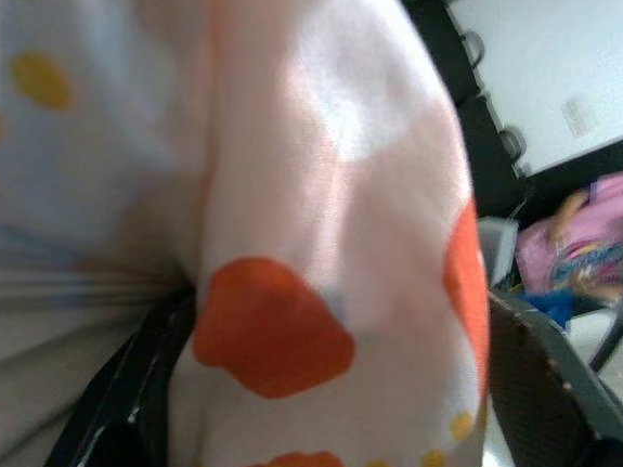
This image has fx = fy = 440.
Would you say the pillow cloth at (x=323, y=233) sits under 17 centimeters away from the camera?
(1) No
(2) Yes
2
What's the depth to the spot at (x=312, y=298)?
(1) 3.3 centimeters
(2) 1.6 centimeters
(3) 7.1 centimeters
3
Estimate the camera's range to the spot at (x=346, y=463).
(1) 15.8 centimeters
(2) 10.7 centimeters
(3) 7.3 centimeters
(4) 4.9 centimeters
3
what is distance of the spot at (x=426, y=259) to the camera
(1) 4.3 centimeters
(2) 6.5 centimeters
2
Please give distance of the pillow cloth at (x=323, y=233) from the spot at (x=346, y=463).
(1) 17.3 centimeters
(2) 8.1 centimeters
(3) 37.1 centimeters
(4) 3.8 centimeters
4
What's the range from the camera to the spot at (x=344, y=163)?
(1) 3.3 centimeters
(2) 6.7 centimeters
2
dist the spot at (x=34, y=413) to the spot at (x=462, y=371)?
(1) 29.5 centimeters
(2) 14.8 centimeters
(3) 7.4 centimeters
3
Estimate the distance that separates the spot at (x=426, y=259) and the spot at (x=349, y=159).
1.9 centimeters
